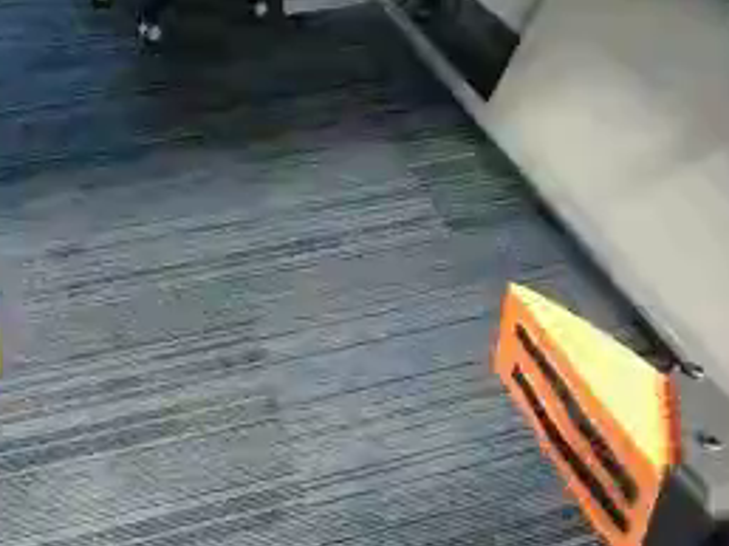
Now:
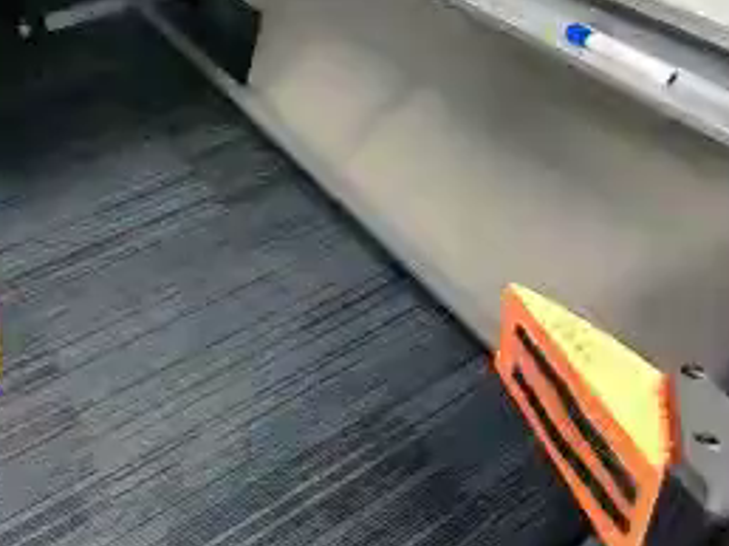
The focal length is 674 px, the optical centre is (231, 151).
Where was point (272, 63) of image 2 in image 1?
[527, 85]
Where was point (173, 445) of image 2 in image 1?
[377, 469]
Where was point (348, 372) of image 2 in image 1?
hidden
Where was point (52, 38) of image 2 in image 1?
[288, 22]
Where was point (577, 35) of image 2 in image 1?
out of view
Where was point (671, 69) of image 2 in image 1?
out of view
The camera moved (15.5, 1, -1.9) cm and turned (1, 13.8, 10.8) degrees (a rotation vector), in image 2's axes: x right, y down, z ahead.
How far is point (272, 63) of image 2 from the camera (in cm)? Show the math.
In image 1: (527, 85)
Lens distortion: small
Corrected for the turn = (527, 85) rotated by (-1, -13.8, -10.8) degrees = (334, 65)
Parallax in x = 334 - 272 = 62 px
Pixels from centre = 334 - 231 = 103 px
Depth = (focal length * move right - pixels from centre * move ahead) / parallax = (674 * 15.5 - 103 * (-1.9)) / 62 = (10447 - (-195.7)) / 62 = 10642.7 / 62 = 171.7 cm
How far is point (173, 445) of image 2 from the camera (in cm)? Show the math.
In image 1: (377, 469)
Lens distortion: small
Corrected for the turn = (377, 469) rotated by (-1, -13.8, -10.8) degrees = (270, 456)
Parallax in x = 270 - 173 = 97 px
Pixels from centre = 270 - 231 = 39 px
Depth = (focal length * move right - pixels from centre * move ahead) / parallax = (674 * 15.5 - 39 * (-1.9)) / 97 = (10447 - (-74.1)) / 97 = 10521.1 / 97 = 108.5 cm
